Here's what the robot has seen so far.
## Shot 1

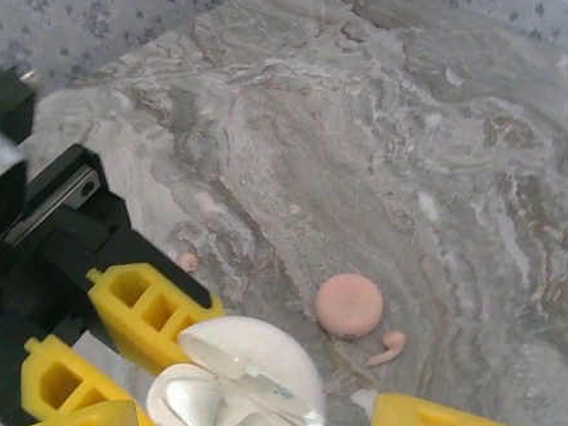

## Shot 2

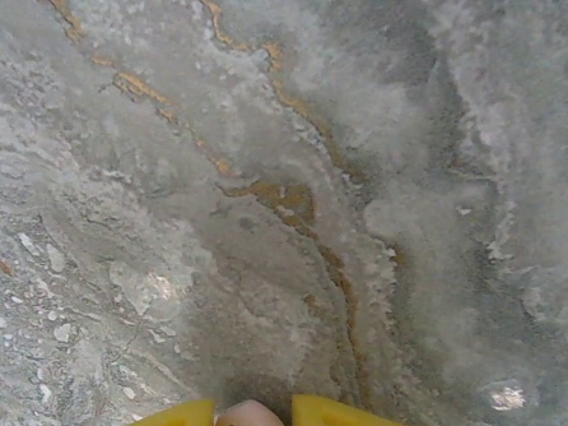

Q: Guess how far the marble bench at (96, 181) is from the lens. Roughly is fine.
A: Maybe 82 mm.
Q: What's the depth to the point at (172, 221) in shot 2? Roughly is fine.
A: Depth: 82 mm.
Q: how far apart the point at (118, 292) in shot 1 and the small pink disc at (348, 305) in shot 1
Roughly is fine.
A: I get 233 mm.
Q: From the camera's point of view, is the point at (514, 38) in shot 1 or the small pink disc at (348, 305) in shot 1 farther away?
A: the point at (514, 38) in shot 1
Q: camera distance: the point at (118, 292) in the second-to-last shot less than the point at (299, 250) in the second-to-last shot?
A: yes
